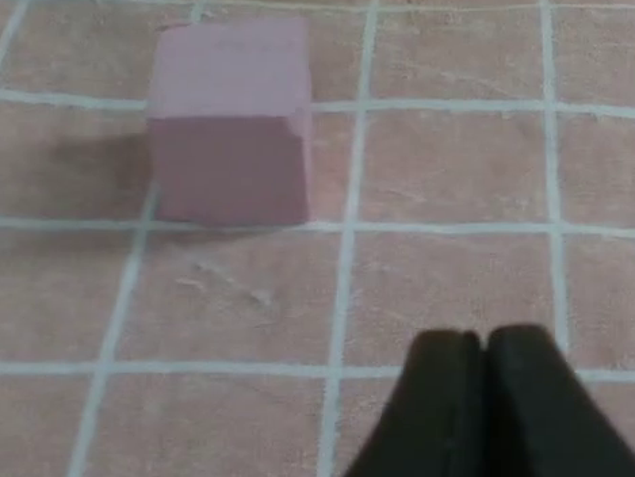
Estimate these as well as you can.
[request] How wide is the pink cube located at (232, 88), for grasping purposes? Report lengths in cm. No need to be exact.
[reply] 4 cm
